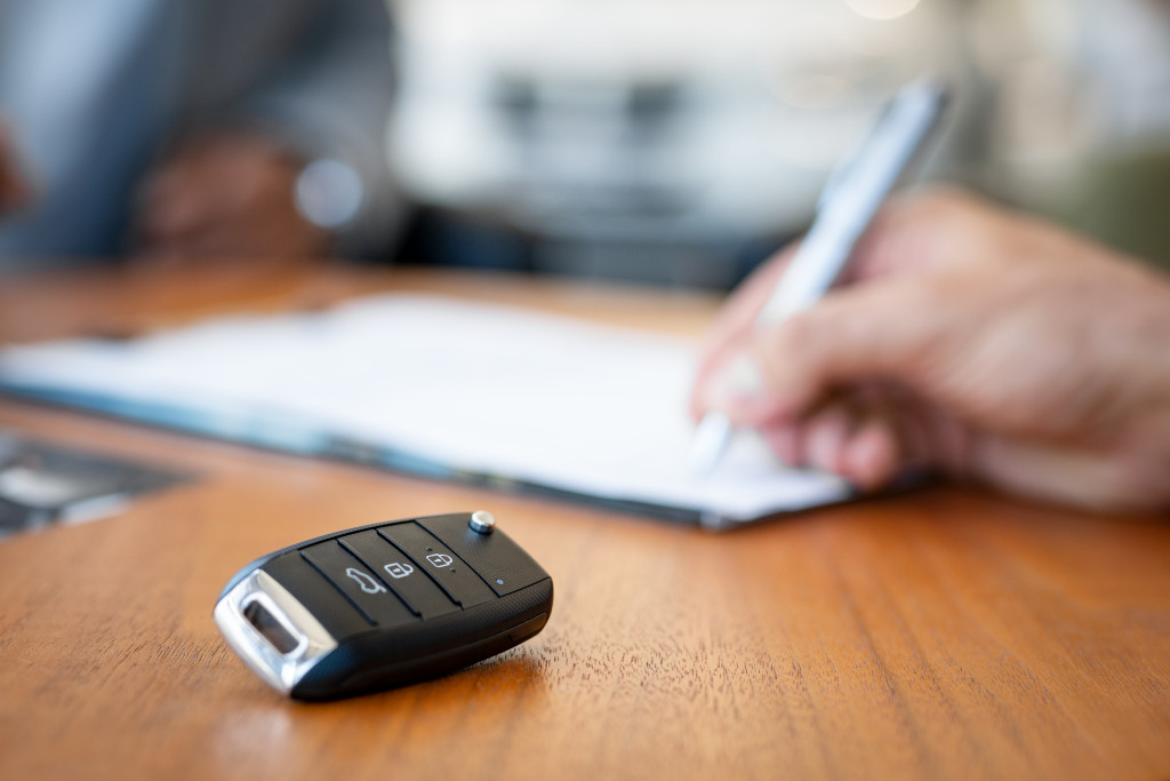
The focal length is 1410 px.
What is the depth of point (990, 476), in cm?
41.7
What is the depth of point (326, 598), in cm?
26.5
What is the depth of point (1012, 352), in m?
0.387
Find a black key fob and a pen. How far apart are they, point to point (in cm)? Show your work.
Black key fob: at (383, 604), depth: about 26.8 cm
Pen: at (839, 226), depth: about 42.6 cm
Gap across the image: about 14.6 cm
Depth gap = 42.6 - 26.8 = 15.8 cm
Straight-line distance = sqrt(gap across the image^2 + depth gap^2) = sqrt(14.6^2 + 15.8^2) = 21.5 cm
